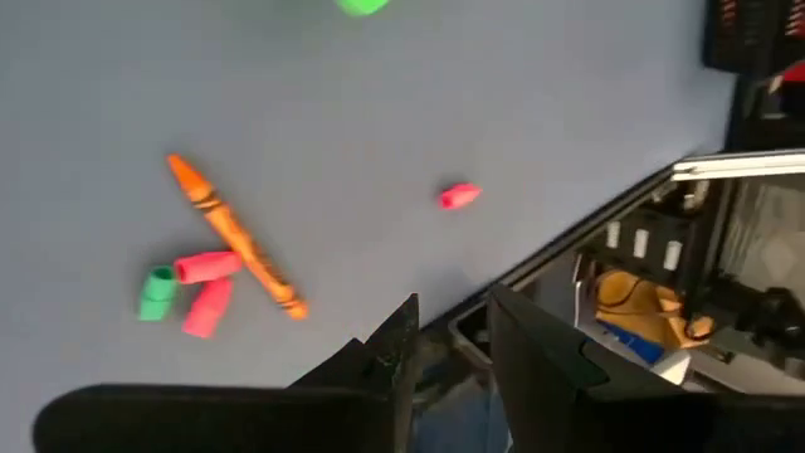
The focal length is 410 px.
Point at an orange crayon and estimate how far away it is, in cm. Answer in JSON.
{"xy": [237, 237], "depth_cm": 16.5}
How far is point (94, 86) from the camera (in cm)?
13.0
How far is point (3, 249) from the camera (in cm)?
13.0
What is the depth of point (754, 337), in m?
0.53
